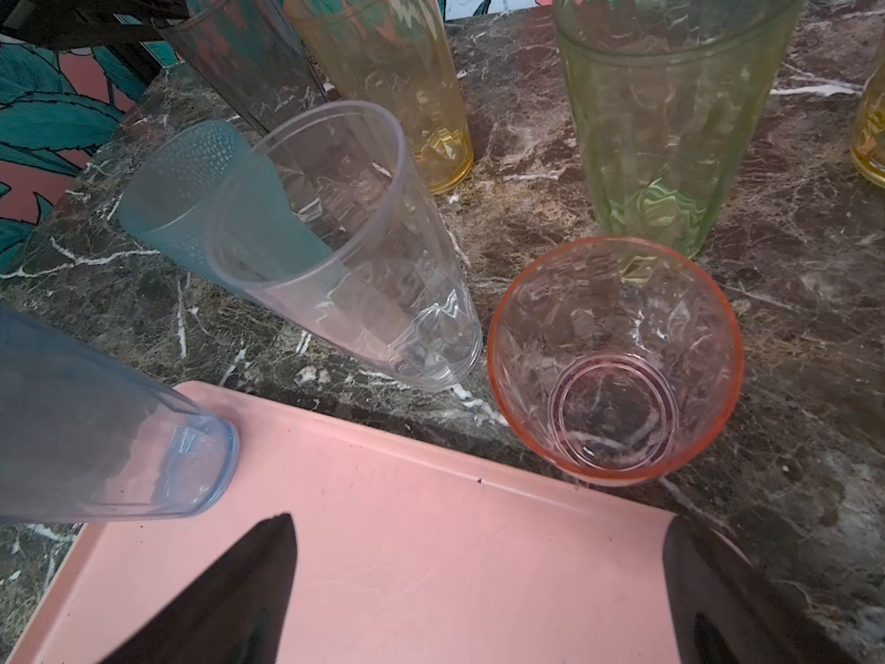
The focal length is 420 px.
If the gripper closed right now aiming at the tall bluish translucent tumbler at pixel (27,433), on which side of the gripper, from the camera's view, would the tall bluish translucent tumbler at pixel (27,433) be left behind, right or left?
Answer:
left
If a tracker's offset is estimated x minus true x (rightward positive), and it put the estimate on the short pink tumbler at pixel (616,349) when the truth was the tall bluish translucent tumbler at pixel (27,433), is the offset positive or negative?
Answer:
positive
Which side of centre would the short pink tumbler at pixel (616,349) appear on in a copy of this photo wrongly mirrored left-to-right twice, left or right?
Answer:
right
